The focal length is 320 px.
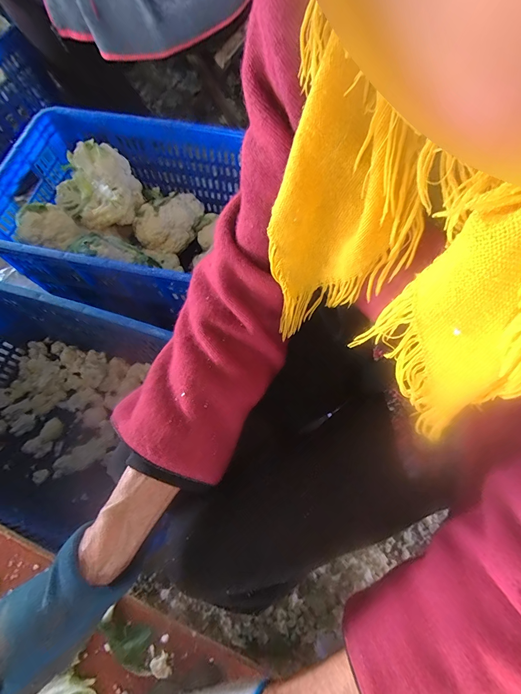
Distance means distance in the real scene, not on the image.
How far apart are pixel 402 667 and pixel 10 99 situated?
1195 millimetres

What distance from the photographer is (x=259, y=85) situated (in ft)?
0.67

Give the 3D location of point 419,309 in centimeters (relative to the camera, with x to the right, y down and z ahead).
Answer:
(7.1, -1.7, 14.4)

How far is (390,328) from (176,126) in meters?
0.67

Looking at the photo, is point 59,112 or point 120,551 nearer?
point 120,551

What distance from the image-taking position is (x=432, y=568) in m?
0.23

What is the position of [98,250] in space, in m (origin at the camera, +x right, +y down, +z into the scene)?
(-0.298, -0.178, 0.594)

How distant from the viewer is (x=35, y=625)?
0.21 metres

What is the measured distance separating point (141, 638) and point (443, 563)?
261 mm

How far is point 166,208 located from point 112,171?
4.85 inches

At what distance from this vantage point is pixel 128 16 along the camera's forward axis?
0.62 m

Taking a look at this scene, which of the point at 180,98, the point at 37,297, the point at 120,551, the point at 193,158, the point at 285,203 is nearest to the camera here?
the point at 285,203

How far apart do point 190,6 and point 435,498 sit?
906 mm

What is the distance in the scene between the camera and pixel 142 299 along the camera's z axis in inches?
26.04

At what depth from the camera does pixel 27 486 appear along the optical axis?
66.2 cm

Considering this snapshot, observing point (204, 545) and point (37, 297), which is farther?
point (37, 297)

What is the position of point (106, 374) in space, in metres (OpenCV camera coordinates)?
(-0.336, 0.059, 0.703)

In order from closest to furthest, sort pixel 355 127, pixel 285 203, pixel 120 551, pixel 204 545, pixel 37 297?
pixel 355 127, pixel 285 203, pixel 120 551, pixel 204 545, pixel 37 297

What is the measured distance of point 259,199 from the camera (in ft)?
0.78

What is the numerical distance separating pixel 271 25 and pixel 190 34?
0.68m

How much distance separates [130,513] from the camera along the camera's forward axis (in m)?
0.25

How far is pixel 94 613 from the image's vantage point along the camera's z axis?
0.717 ft

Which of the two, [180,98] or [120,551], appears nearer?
[120,551]
